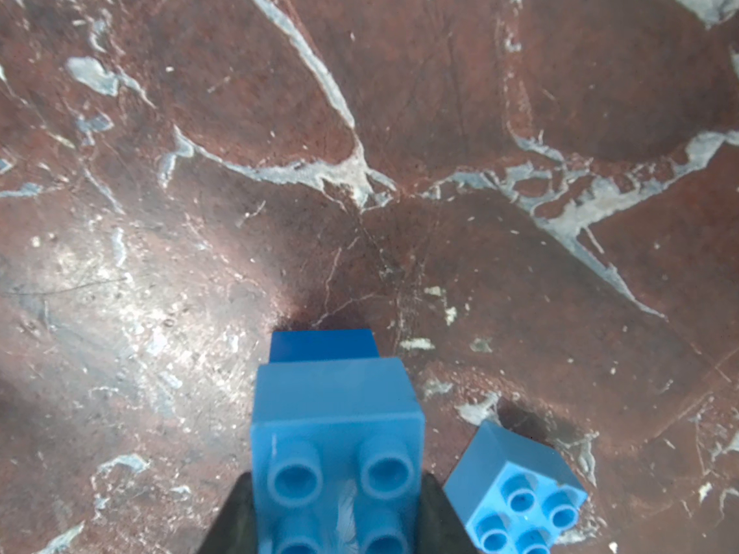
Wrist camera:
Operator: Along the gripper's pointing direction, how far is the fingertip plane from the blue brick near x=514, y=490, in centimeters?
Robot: 2.8cm in the pointing direction.
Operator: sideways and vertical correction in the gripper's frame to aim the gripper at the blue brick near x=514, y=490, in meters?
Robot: The gripper should go 0.056m to the right and 0.037m down.
